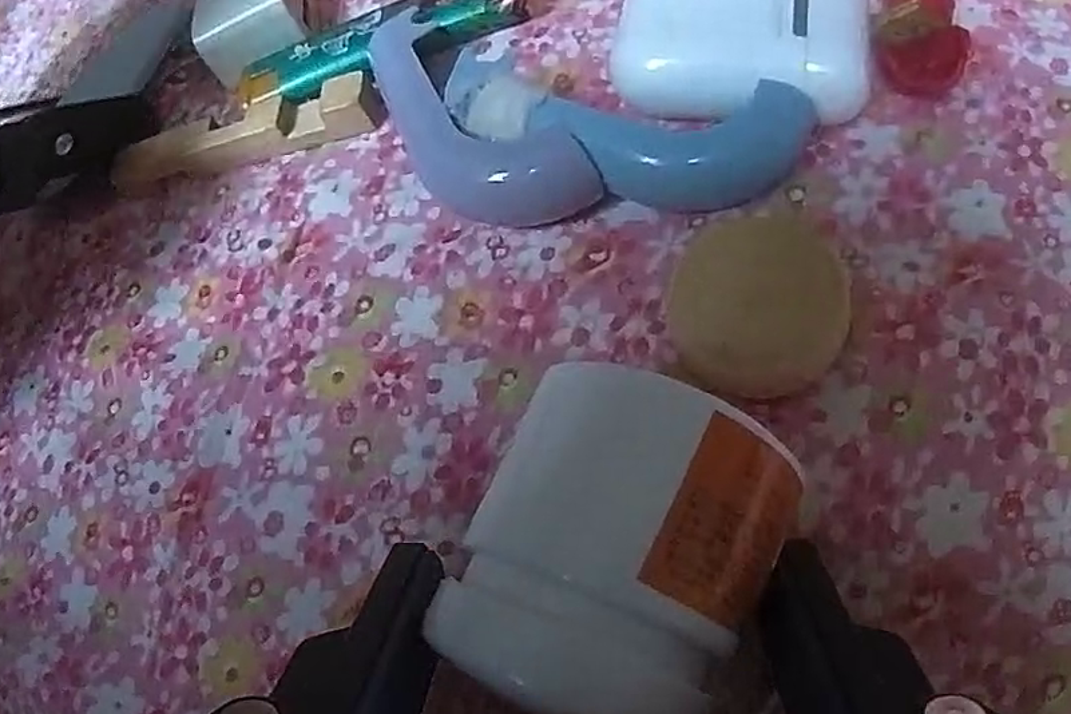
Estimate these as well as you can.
With the camera held level facing north, which way from centre lies the tan disc, west or east?
A. west
B. east
B
If the image were mirrored left to right before planning, on which side, right or left, would the red trinket appear?
A. left
B. right
A
